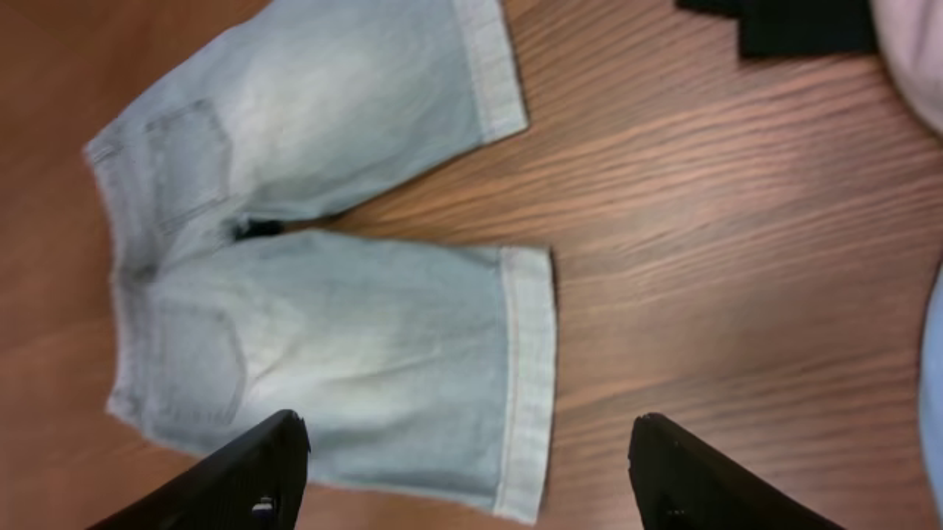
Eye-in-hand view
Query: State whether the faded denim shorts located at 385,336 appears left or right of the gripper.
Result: Left.
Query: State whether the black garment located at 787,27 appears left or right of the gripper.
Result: Right.
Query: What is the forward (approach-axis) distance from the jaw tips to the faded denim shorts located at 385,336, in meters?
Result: 0.273 m.
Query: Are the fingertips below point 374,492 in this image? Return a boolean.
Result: False.
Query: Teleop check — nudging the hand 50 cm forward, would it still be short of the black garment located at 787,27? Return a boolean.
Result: False
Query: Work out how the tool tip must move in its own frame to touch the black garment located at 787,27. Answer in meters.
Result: Right 0.178 m, up 0.081 m and forward 0.225 m.
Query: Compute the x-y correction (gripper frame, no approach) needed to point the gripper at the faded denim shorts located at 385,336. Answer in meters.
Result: Left 0.072 m and down 0.155 m.
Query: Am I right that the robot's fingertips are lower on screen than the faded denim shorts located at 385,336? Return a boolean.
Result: True.
